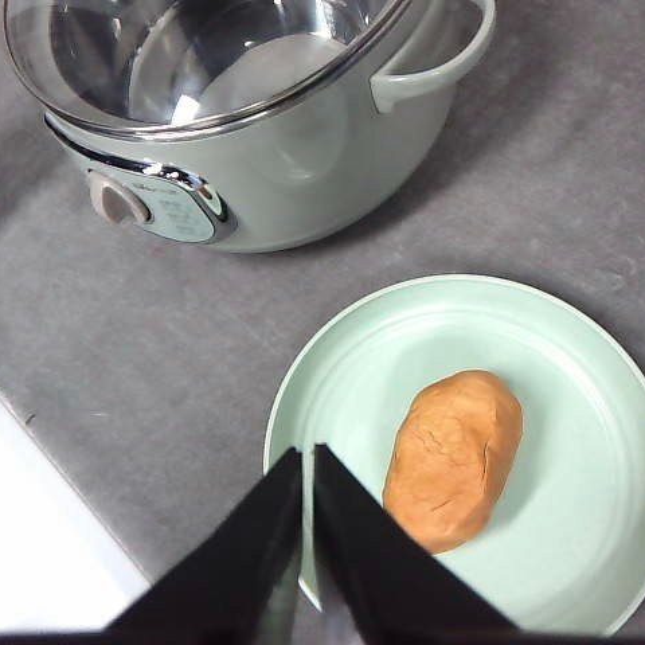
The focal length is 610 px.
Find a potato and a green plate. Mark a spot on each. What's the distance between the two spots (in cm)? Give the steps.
Potato: at (454, 456), depth ~ 27.6 cm
Green plate: at (590, 364), depth ~ 31.7 cm
Gap across the image ~ 8.9 cm
Depth gap = 31.7 - 27.6 = 4.1 cm
Distance = sqrt(gap across the image**2 + depth gap**2) = sqrt(8.9**2 + 4.1**2) = 9.8 cm
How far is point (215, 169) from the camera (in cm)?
29.7
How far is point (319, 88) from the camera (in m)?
0.271
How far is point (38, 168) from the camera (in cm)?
48.2
